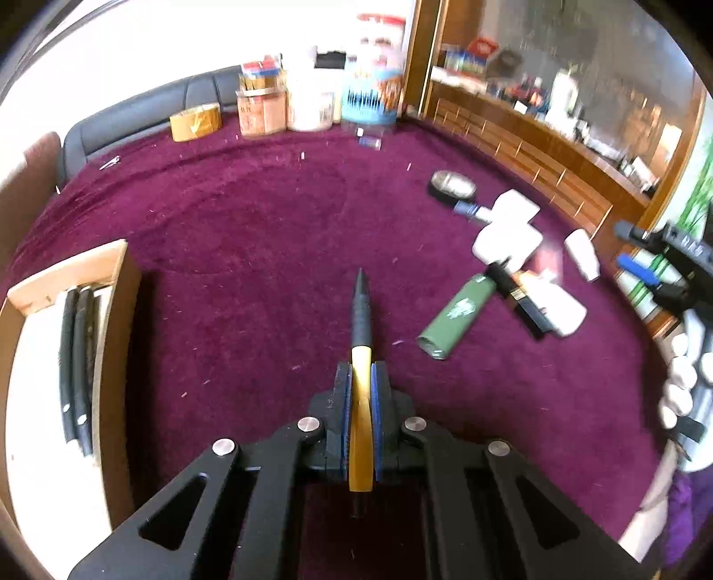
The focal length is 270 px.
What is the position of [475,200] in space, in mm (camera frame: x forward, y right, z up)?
(276, 133, 115)

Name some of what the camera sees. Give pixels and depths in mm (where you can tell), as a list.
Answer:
- yellow pen (360,402): 103 mm
- open wooden box (117,286)
- black tape roll (452,186): 285 mm
- green lighter (459,317): 168 mm

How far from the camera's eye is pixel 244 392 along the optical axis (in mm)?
134

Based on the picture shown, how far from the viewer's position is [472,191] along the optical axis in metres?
0.279

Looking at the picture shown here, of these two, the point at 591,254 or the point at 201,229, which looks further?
the point at 591,254

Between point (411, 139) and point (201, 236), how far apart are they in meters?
0.368

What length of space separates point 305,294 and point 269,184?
0.161 metres

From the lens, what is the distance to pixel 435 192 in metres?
0.277

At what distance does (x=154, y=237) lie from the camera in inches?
7.95

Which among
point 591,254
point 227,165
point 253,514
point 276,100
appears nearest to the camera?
point 253,514

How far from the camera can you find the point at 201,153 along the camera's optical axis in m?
0.322

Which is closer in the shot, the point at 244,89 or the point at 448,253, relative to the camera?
the point at 448,253

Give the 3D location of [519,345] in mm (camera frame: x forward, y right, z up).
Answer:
(173, 118, -33)

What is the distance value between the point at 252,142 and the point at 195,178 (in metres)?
0.123

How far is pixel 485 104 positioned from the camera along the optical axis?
2.641 feet

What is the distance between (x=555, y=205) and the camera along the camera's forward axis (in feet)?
0.985

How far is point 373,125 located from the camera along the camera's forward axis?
38.3cm

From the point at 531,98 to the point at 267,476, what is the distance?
1189 mm
